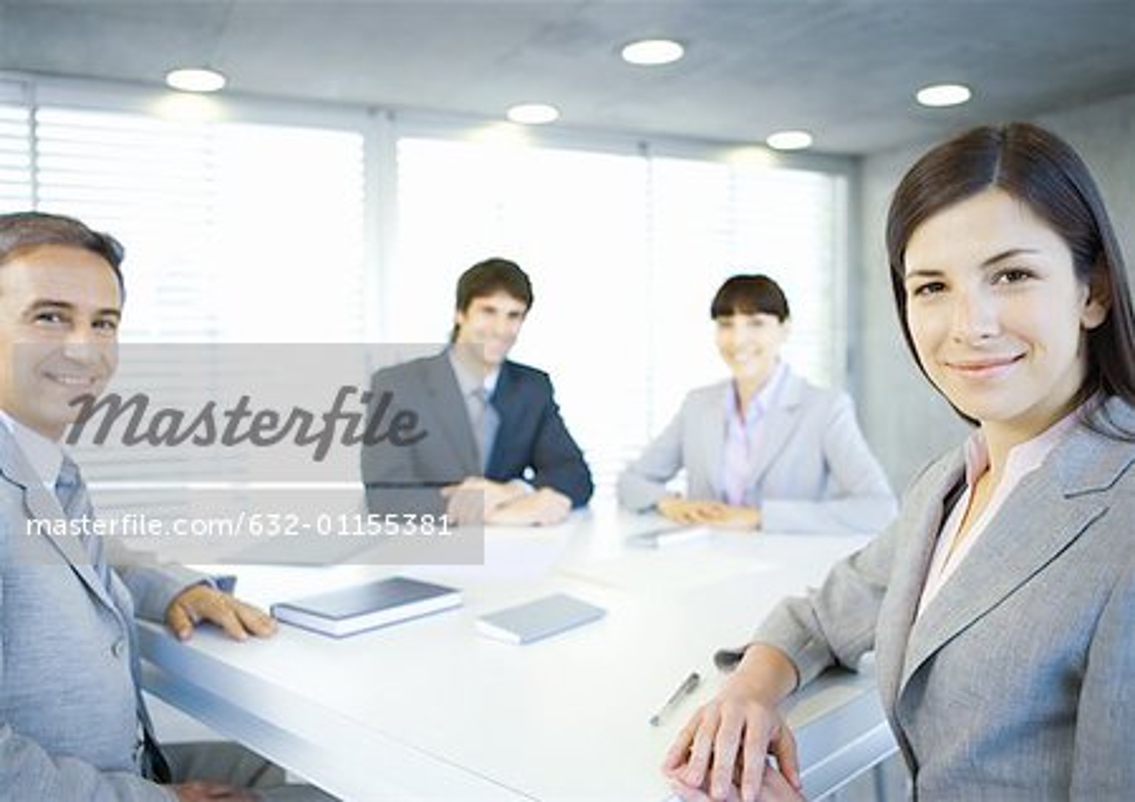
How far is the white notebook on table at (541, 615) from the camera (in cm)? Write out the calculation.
Edges: (485, 634), (592, 603)
True size ≈ 17.7 cm
Size in pixels = √((592 - 485)² + (634 - 603)²) = 111 px
Focal length ≈ 980 px
Depth = focal length × true size / size in pixels = 980 × 17.7 / 111 = 156.3 cm
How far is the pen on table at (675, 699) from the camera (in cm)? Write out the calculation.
Edges: (700, 673), (652, 726)
True size ≈ 9.0 cm
Size in pixels = √((700 - 652)² + (726 - 673)²) = 72 px
Depth = focal length × true size / size in pixels = 980 × 9.0 / 72 = 122.5 cm
